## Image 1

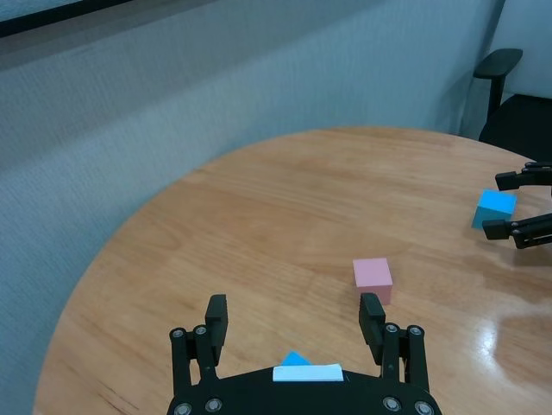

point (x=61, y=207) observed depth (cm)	42.1
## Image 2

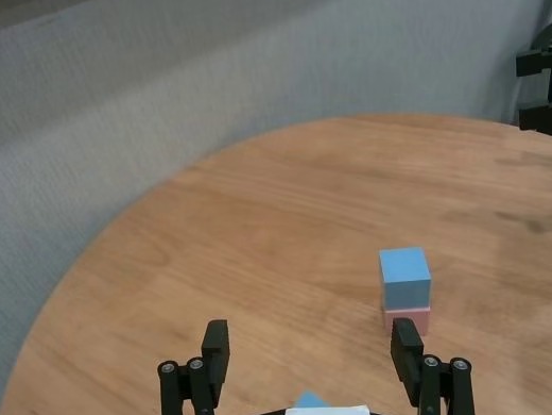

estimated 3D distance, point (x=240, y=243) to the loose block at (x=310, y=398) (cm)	19.1
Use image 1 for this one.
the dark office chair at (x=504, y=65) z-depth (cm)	100.8
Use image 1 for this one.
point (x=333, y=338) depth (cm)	29.0
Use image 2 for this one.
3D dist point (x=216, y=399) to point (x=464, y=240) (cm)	29.1
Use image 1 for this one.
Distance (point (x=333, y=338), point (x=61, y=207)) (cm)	36.1
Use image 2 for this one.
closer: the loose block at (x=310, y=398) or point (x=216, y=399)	point (x=216, y=399)
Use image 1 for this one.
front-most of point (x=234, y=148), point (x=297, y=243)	point (x=297, y=243)
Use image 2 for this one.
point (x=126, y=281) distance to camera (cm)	40.0
